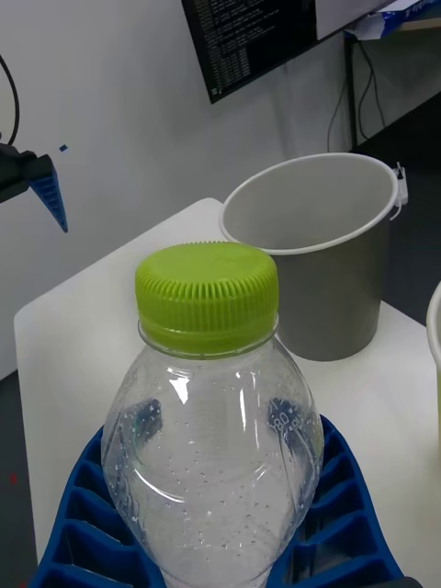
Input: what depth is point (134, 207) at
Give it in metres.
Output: Its depth is about 1.782 metres.
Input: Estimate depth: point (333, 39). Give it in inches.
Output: Roughly 75.9 inches.
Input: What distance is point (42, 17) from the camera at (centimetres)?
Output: Around 128.4 centimetres.
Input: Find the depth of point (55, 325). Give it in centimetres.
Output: Somewhere near 80.2 centimetres.
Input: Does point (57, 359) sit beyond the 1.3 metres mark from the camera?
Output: no
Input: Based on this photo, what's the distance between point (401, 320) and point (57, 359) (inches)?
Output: Close to 24.6 inches.
